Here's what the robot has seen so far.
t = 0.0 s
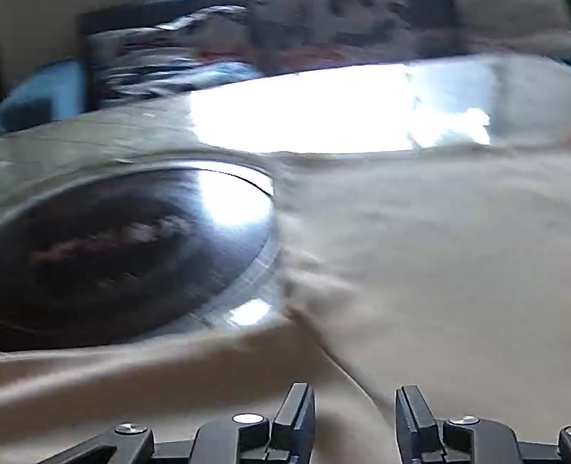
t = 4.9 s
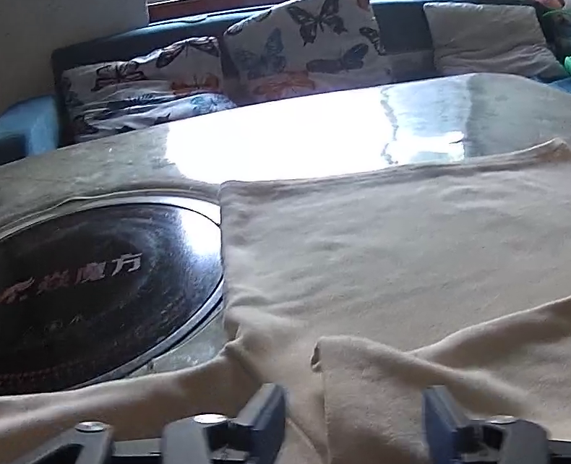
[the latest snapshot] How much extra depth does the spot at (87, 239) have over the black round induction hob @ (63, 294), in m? 0.06
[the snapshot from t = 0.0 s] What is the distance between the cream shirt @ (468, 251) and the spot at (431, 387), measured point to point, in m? 0.10
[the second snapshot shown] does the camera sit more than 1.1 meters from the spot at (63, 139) yes
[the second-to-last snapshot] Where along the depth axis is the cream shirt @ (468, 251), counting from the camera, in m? 0.27
